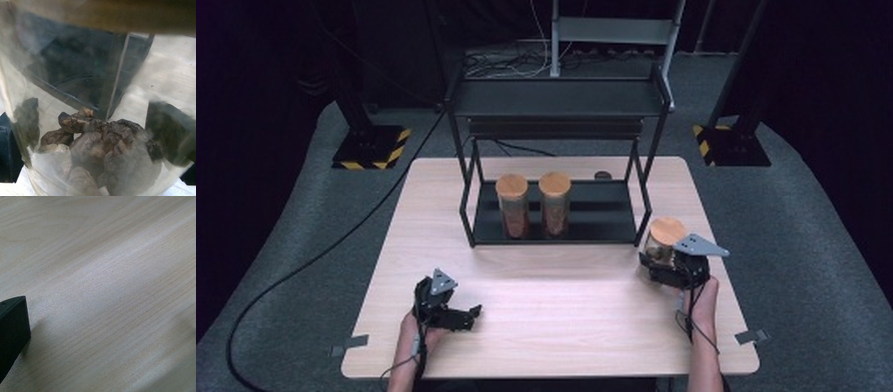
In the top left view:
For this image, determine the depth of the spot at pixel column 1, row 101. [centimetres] 20.4 cm.
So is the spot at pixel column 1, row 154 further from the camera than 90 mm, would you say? No.
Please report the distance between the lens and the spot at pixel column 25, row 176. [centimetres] 14.4 cm.
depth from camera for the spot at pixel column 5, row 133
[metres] 0.065 m.
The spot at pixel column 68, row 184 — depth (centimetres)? 6.5 cm.
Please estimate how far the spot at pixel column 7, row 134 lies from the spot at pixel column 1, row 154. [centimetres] 0.9 cm.
